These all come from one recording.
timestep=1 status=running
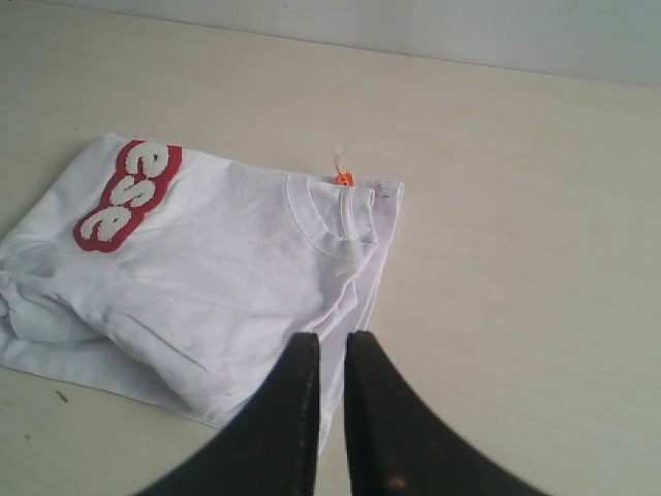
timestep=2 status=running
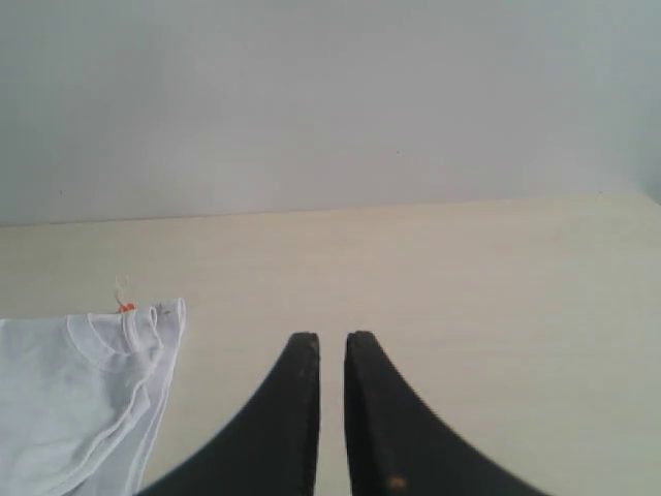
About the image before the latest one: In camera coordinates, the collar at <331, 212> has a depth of 44 centimetres.
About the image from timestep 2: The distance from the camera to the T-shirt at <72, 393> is 42 centimetres.
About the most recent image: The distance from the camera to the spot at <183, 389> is 43 centimetres.
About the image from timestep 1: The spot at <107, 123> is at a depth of 57 centimetres.
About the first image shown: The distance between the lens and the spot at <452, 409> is 34 centimetres.
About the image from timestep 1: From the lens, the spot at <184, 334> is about 35 centimetres away.
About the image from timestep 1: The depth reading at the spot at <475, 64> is 58 centimetres.
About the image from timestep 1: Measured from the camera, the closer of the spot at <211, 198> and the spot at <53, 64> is the spot at <211, 198>.
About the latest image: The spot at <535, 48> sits 56 centimetres from the camera.
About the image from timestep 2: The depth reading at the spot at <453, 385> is 42 centimetres.
